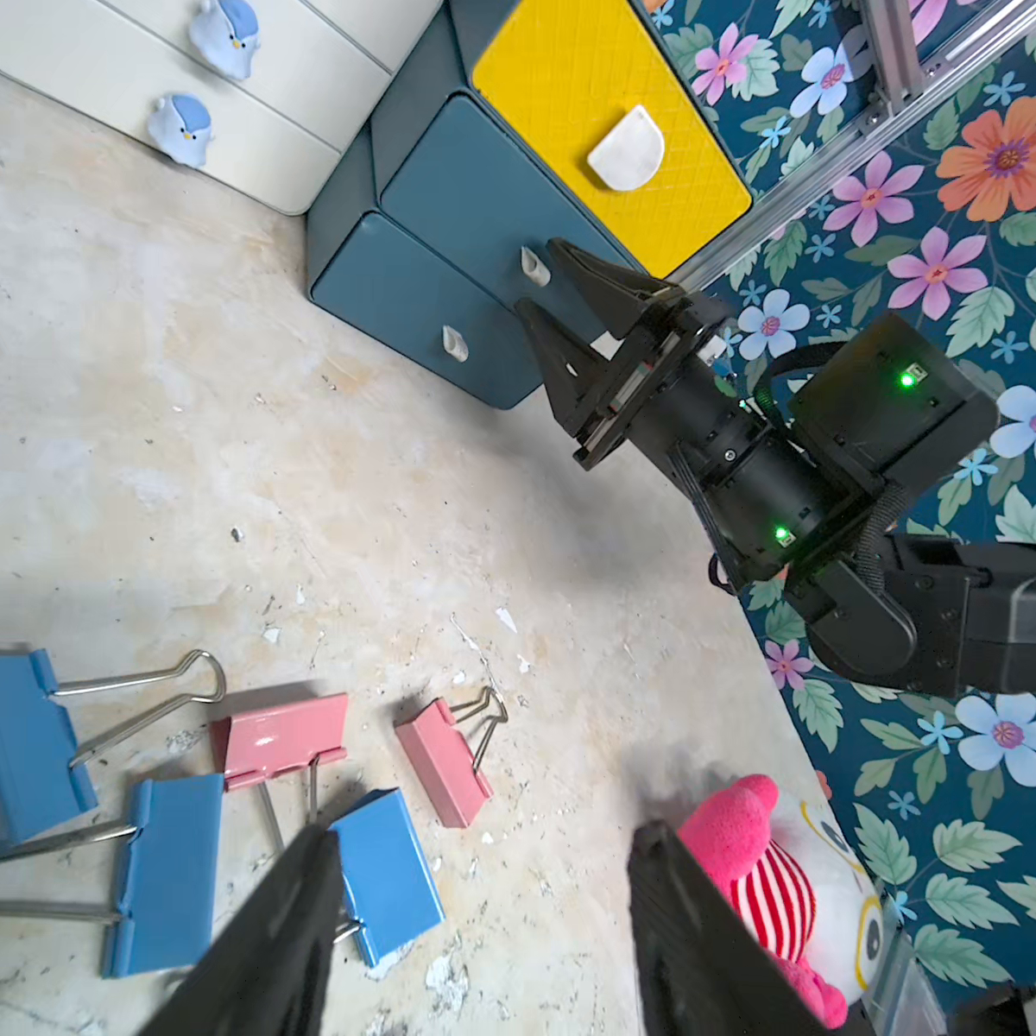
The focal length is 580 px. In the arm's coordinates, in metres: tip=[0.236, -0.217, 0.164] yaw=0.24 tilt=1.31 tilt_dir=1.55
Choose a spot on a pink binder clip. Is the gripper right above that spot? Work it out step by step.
Pink binder clip: pixel (438, 749)
Going straight down, the gripper lands at: (160, 952)
Error right in the image: about 0.093 m
Error up in the image: about 0.081 m
Image right, in the arm's axes = (cos(yaw), sin(yaw)) = (cos(0.24), sin(0.24)) = (0.971, 0.238)
Image up, in the arm's axes = (-sin(yaw), cos(yaw)) = (-0.238, 0.971)
Move = error right * image right + error up * image up = 0.093 * (0.971, 0.238) + 0.081 * (-0.238, 0.971) = (0.071, 0.101) m
Target = tip + move = (0.236, -0.217) + (0.071, 0.101) = (0.307, -0.116) m
Length of the move = sqrt(0.071^2 + 0.101^2) = 0.123 m
Lined up (within 0.02 m)? 0.123 >= 0.02, so no
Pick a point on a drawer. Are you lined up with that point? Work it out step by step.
Drawer: pixel (69, 48)
Going straight down, the gripper lands at: (160, 952)
Error right in the image: about -0.176 m
Error up in the image: about 0.315 m
Image right, in the arm's axes = (cos(yaw), sin(yaw)) = (cos(0.24), sin(0.24)) = (0.971, 0.238)
Image up, in the arm's axes = (-sin(yaw), cos(yaw)) = (-0.238, 0.971)
Move = error right * image right + error up * image up = -0.176 * (0.971, 0.238) + 0.315 * (-0.238, 0.971) = (-0.246, 0.264) m
Target = tip + move = (0.236, -0.217) + (-0.246, 0.264) = (-0.010, 0.047) m
Length of the move = sqrt((-0.246)^2 + 0.264^2) = 0.361 m
Lined up (within 0.02 m)? 0.361 >= 0.02, so no
